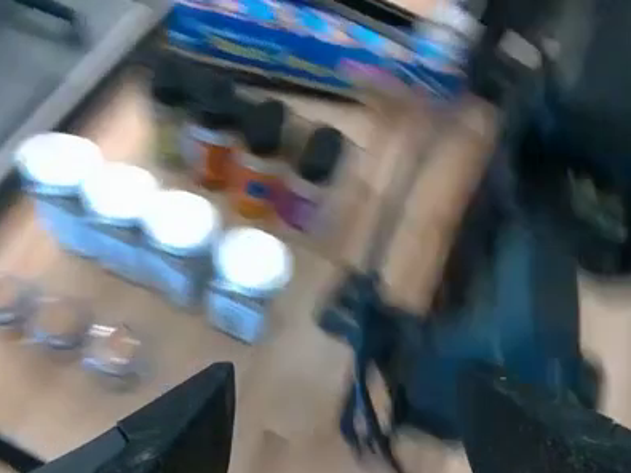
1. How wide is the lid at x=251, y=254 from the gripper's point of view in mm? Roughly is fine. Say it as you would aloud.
fifty-three millimetres
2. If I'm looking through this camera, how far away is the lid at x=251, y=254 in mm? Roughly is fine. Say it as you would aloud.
three hundred fifty millimetres
